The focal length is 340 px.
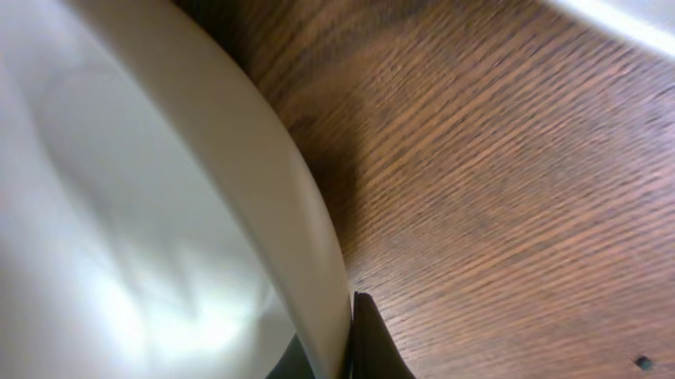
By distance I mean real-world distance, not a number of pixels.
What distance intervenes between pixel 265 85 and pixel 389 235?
0.062 meters

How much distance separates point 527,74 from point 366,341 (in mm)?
71

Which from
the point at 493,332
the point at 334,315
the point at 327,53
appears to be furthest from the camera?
the point at 493,332

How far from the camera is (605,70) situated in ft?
0.248

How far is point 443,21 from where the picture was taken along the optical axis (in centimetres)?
8.2

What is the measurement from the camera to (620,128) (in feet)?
0.260

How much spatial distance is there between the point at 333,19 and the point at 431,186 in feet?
0.178

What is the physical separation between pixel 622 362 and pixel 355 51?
4.90 inches

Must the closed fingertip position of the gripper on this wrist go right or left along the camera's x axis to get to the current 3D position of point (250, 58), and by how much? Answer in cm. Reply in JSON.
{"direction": "left", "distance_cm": 2.5}

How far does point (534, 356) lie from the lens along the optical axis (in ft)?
0.378

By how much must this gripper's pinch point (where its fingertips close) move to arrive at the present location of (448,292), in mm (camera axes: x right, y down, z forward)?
(39, 0, 21)

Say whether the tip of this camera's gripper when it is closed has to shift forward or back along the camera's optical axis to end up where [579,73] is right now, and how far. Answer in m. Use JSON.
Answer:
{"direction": "back", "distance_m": 0.017}

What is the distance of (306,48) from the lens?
0.315ft

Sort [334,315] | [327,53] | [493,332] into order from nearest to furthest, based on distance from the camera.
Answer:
[334,315]
[327,53]
[493,332]

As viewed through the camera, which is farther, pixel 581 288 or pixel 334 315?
pixel 581 288

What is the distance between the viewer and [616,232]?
9.0 cm

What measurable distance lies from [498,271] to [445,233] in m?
0.020

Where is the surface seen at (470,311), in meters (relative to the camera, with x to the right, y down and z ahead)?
(0.047, 0.042, 0.116)

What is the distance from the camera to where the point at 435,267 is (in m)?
0.113

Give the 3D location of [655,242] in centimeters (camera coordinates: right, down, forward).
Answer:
(8.3, 1.4, 8.7)

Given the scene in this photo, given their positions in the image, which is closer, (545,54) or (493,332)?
(545,54)

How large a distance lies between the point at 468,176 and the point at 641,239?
1.81 inches

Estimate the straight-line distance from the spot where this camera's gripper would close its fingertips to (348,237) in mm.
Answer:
31

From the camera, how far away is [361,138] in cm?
10.2

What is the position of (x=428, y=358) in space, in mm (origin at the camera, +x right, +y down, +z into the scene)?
(37, 66, 132)

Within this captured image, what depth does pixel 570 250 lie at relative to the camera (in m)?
0.096
